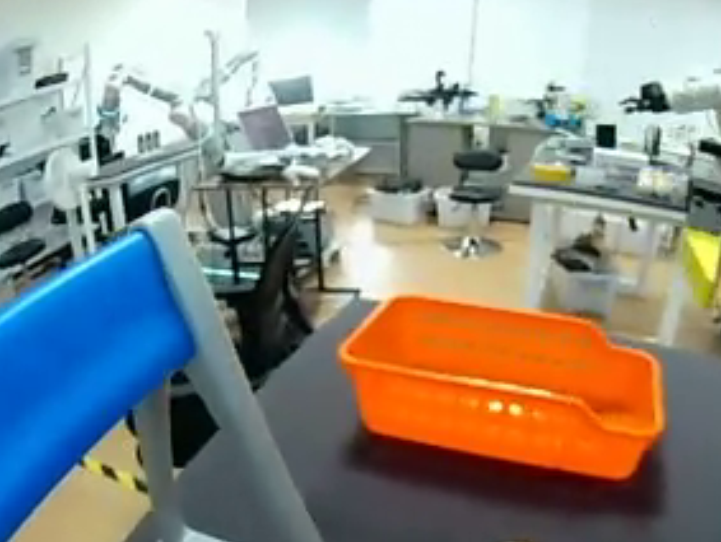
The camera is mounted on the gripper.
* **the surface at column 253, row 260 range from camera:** 96.9 in
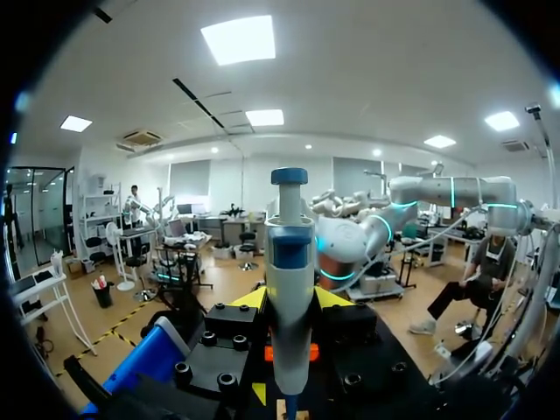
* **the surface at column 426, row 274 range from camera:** 99.9 in
